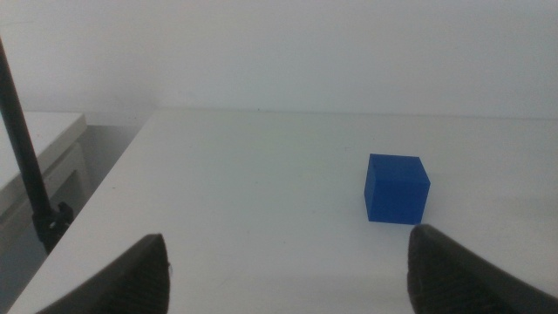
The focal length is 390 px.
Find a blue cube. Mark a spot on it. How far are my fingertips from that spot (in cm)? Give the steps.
Where the fingertips would meet: at (291, 259), depth ~ 11.9 cm
Blue cube: at (398, 182), depth ~ 36.3 cm
Ahead = object depth - fingertip depth = 36.3 - 11.9 = 24.4 cm
Right of the fingertips ~ 10.6 cm
Down from the fingertips ~ -0.7 cm
Distance = sqrt(ahead**2 + right**2 + down**2) = sqrt(24.4**2 + 10.6**2 + (-0.7)**2) = 26.6 cm
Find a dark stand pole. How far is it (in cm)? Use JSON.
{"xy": [51, 221], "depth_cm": 41.9}
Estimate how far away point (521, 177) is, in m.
0.475
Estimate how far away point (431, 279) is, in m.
0.103
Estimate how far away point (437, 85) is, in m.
0.603
